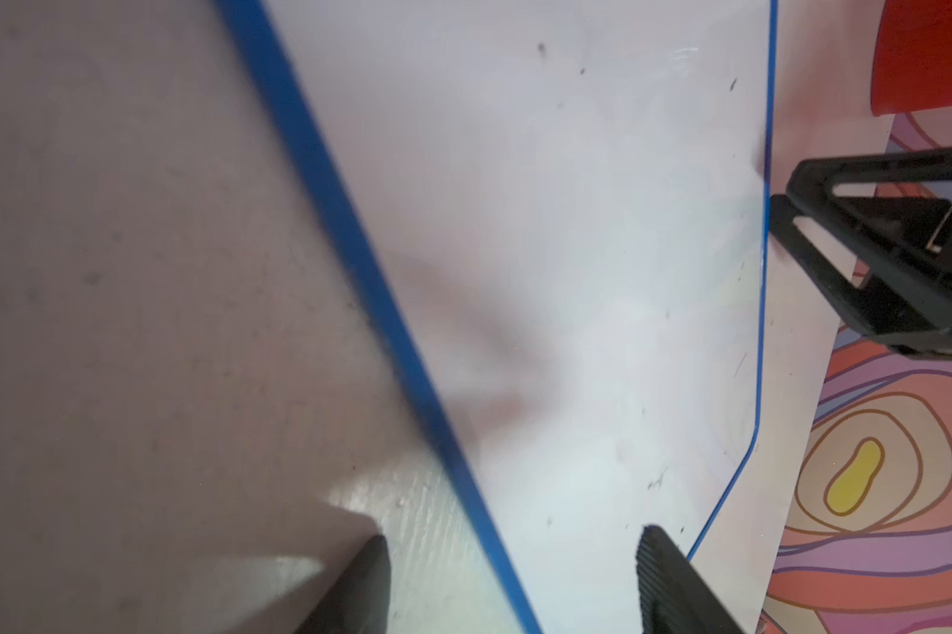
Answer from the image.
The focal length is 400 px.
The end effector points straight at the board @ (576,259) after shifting 1 inch to the right and 2 inches up.
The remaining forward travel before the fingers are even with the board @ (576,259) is 2 inches.
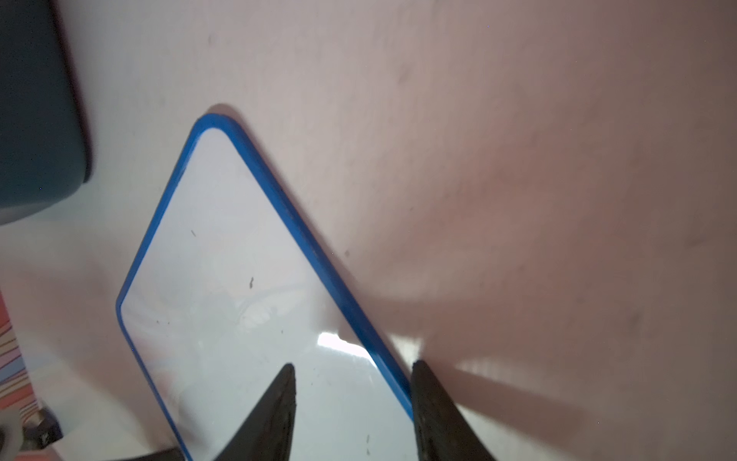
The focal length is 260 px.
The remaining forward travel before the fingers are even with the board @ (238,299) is 2 inches.
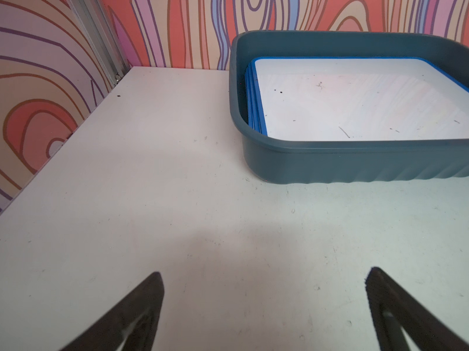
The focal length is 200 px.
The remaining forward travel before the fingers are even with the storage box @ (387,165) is 4 inches.
